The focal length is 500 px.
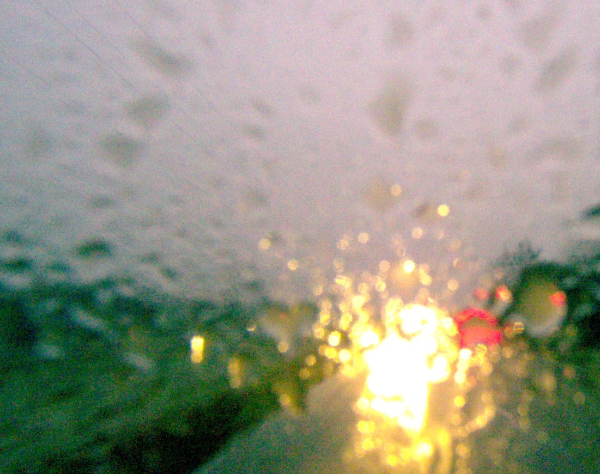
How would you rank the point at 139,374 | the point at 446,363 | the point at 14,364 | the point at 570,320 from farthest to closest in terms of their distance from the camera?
the point at 14,364, the point at 139,374, the point at 570,320, the point at 446,363

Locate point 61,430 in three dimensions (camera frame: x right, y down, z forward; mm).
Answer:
(-11700, 9926, 26612)

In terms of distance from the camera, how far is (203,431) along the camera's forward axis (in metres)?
7.85

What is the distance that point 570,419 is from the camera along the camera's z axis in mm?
7168

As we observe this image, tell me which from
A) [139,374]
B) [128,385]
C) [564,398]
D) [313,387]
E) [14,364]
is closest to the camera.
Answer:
[564,398]

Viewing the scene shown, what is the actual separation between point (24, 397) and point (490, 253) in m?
45.7

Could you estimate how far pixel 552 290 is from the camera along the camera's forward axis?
30878 mm

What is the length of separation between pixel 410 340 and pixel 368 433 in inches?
762

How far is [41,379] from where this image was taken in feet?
180

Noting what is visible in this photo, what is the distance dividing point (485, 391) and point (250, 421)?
5.63m

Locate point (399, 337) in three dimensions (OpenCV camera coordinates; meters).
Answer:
(5.26, 5.13, 24.61)

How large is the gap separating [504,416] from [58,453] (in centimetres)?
2009

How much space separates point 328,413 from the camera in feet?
30.5

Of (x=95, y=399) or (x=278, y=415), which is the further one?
(x=95, y=399)

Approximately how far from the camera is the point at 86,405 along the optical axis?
3506cm

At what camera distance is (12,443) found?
78.9 feet

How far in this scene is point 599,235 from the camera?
2727 centimetres

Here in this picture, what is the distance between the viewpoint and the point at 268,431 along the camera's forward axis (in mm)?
7908

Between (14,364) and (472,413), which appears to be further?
(14,364)

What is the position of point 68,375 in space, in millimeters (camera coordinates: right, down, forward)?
(-24002, 15375, 57675)

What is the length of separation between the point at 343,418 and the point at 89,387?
142 ft

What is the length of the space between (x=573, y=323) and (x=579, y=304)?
1.91 meters

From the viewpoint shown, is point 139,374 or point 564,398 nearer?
point 564,398
